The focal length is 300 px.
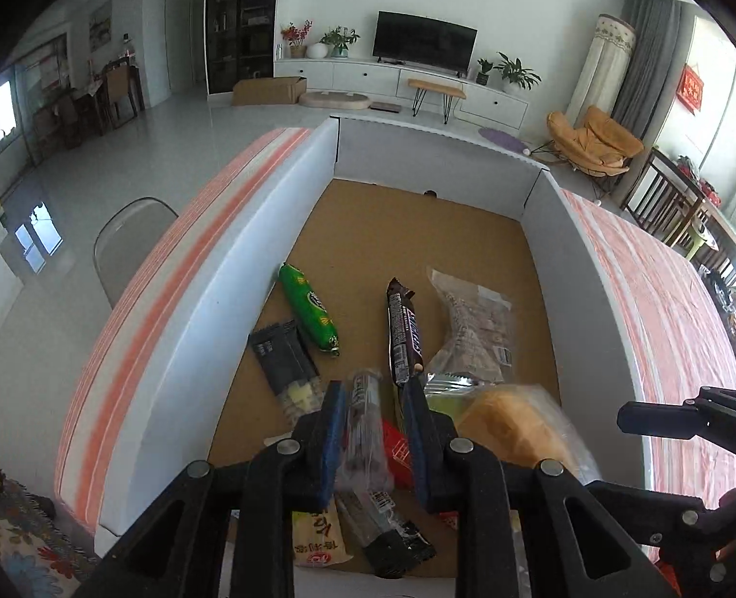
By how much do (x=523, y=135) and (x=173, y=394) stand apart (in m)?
3.13

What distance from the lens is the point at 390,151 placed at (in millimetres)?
363

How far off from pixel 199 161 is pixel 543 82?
2.92 meters

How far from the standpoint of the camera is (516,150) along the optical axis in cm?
195.5

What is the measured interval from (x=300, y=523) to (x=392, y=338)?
0.497ft

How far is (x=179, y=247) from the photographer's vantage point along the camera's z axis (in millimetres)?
292

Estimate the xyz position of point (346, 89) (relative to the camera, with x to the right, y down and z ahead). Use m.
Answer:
(-0.201, -1.916, 2.243)

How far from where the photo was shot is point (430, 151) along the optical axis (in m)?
0.35

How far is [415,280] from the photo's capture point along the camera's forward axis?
0.29 m

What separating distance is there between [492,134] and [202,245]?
2.60 m

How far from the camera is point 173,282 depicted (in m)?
0.26

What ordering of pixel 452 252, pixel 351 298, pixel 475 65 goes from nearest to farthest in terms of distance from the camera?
1. pixel 351 298
2. pixel 452 252
3. pixel 475 65

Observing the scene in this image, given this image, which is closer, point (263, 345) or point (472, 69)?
point (263, 345)

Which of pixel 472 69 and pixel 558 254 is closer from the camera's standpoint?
pixel 558 254

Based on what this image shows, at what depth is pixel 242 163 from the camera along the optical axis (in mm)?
412

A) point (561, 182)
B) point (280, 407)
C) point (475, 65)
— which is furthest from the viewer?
point (475, 65)

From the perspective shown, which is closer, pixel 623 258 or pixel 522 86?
pixel 623 258

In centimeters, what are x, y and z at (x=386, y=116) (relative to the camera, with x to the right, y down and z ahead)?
(14.2, -147.0, 208.1)

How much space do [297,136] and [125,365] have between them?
46.8cm

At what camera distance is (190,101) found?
2.44 m

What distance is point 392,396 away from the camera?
0.687 ft

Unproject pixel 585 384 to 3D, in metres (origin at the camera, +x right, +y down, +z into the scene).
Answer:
(0.184, 0.070, 0.196)

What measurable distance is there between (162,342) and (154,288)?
6.89 inches
